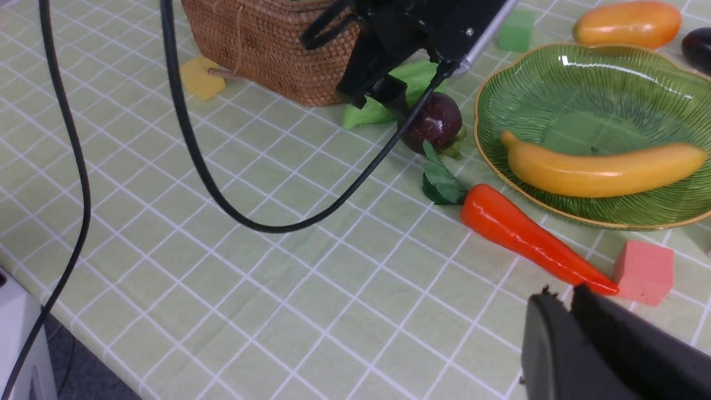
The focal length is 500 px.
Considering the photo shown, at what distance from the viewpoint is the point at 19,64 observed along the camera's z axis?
2.361 feet

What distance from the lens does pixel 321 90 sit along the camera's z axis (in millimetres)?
567

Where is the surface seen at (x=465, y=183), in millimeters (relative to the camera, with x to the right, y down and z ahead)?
(101, -26, 510)

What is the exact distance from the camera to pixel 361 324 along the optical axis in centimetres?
42.8

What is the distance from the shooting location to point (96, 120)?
625 mm

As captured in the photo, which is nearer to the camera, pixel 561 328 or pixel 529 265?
pixel 561 328

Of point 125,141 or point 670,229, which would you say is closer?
point 670,229

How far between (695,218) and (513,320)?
0.579ft

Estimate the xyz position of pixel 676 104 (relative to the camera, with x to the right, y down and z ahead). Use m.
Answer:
(0.323, -0.109, 0.527)

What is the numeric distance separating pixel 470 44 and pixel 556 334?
0.296 meters

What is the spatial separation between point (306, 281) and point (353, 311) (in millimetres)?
53

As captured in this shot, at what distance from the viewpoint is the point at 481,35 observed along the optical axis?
349mm

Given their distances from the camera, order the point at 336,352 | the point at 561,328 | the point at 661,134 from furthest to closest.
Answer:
the point at 661,134, the point at 336,352, the point at 561,328

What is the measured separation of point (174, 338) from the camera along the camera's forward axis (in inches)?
17.19

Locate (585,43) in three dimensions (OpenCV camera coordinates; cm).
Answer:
(25.0, -18.9, 57.8)

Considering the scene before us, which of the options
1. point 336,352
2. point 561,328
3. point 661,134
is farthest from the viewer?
point 661,134

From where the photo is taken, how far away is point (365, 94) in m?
0.415

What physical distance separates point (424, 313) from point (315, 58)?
0.289 meters

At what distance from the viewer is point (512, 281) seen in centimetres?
43.9

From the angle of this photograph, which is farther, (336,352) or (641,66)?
(641,66)

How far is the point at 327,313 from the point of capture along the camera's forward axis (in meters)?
0.436

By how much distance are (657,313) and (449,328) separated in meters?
0.169

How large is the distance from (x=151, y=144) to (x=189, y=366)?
285mm
